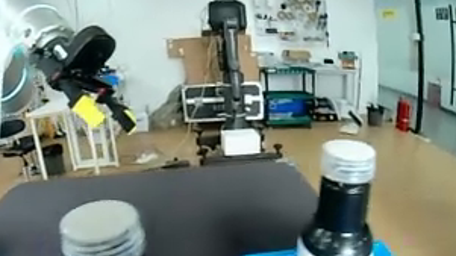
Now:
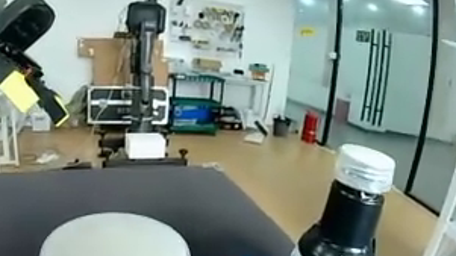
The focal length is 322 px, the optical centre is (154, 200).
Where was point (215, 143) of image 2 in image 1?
[311, 135]
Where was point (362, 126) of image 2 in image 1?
[454, 110]
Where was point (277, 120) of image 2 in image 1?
[371, 109]
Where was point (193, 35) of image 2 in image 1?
[278, 27]
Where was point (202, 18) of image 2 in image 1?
[284, 9]
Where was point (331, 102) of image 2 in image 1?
[421, 86]
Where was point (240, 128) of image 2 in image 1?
[335, 119]
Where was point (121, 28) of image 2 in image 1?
[205, 26]
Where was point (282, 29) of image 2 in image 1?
[364, 13]
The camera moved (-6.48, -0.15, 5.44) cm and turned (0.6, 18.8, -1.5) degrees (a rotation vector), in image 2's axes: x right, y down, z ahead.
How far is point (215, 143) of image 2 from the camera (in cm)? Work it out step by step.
Match in image 1: (311, 135)
Lens distortion: too large to triangulate
Depth: about 366.7 cm
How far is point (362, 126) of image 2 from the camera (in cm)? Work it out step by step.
Match in image 1: (454, 110)
Lens distortion: too large to triangulate
Depth: about 324.1 cm
